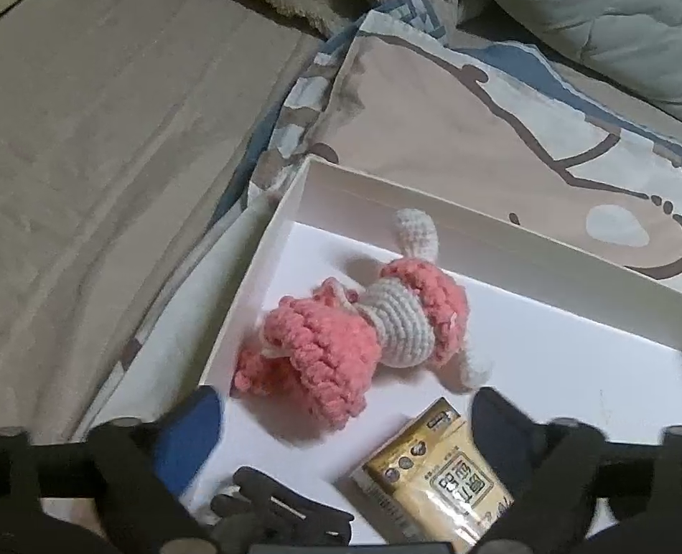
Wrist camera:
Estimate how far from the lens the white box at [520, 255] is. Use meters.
0.305 m
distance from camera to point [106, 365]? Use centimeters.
25.0 cm
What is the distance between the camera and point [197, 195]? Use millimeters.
335 mm
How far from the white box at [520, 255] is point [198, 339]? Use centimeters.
18.8 cm
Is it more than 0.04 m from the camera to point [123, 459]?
yep
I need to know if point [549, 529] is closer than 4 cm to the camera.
nope
